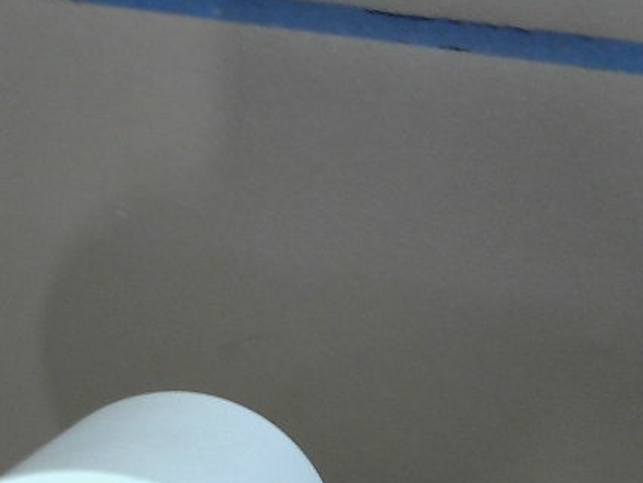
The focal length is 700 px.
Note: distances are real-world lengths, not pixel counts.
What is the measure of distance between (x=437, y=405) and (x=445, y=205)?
0.068 meters

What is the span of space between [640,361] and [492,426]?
0.175 feet

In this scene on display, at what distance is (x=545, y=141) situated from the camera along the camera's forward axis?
241 mm

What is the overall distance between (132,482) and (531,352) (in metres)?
0.154

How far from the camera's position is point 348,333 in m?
0.242

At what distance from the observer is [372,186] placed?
0.242 meters

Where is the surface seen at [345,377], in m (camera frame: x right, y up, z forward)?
(0.008, -0.047, 0.242)

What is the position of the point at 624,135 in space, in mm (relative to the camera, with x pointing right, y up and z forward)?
(101, 35, 240)

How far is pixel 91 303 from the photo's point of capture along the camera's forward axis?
244 mm

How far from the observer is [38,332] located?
24.5 centimetres

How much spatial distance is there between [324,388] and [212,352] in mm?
41

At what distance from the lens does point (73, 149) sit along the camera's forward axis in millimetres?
244

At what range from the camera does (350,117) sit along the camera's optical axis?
0.795 ft

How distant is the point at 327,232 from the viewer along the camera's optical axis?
242mm

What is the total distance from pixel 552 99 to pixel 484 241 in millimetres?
53

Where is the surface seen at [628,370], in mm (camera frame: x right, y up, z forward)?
(102, -43, 239)

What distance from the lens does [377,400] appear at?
24.2 centimetres

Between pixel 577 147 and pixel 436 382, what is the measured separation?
0.092m
